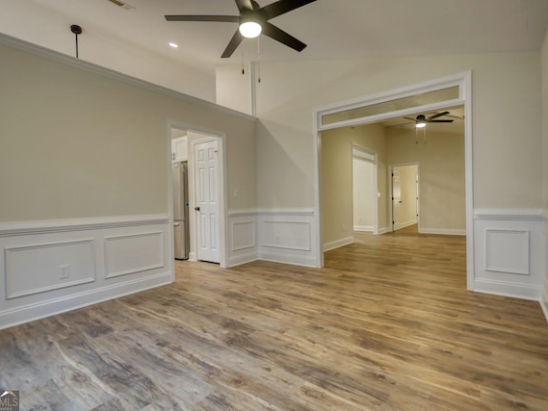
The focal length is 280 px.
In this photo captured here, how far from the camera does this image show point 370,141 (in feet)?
25.9

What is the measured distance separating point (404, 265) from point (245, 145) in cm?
325

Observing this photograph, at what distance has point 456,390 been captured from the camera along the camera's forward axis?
5.29ft

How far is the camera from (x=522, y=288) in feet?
10.00

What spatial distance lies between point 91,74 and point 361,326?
12.0ft

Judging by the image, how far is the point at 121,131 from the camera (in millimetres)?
3234

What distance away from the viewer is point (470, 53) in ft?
10.6

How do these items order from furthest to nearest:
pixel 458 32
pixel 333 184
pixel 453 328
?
pixel 333 184, pixel 458 32, pixel 453 328

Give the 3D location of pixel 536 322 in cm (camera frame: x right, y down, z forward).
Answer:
(222, 99, 247)

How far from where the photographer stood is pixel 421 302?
2955 mm

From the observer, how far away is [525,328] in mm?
2369

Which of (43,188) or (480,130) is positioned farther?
(480,130)

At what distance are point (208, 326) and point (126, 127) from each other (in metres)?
2.43

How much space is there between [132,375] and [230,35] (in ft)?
13.2

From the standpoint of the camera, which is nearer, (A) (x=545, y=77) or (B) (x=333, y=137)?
(A) (x=545, y=77)

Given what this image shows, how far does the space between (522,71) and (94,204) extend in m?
4.69

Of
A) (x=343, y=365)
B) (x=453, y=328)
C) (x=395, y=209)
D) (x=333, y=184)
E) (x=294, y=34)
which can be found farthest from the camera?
(x=395, y=209)

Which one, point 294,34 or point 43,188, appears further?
point 294,34

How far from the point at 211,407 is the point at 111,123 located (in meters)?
2.99

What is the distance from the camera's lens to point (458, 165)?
26.6 feet

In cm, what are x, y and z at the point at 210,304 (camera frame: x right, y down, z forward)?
(-66, 103, 294)

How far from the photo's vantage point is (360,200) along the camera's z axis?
9251mm

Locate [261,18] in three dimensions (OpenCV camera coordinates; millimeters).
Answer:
(-108, -1573, 2388)
